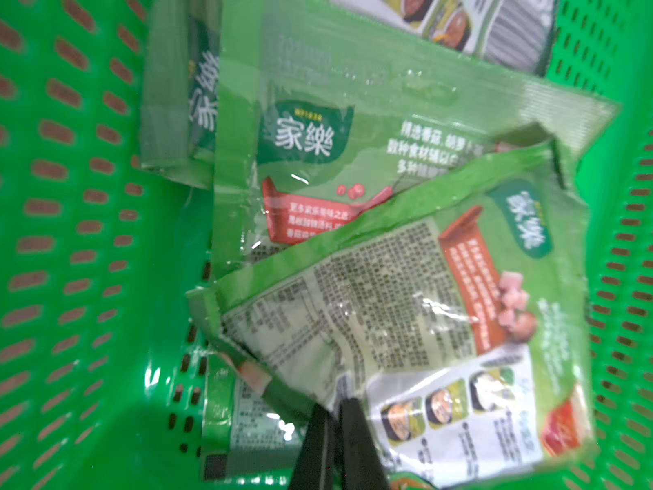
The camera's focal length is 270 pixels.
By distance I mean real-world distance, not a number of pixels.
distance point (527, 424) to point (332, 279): 0.08 m
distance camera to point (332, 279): 0.08 m
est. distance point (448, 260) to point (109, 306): 0.11 m
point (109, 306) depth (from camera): 0.09 m
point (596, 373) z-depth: 0.14 m
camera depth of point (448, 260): 0.08 m
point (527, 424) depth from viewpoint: 0.09 m
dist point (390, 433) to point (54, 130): 0.11 m
